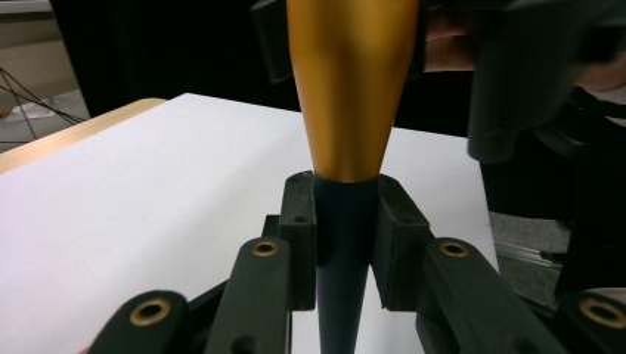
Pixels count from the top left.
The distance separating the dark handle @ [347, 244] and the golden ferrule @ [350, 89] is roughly 4.3 centimeters.
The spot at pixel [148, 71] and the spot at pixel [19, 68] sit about 57.2 centimeters from each other.
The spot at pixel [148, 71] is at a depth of 129.3 centimeters.
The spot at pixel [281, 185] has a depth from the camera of 35.6 centimeters.
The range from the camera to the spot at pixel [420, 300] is 7.4 centimeters.
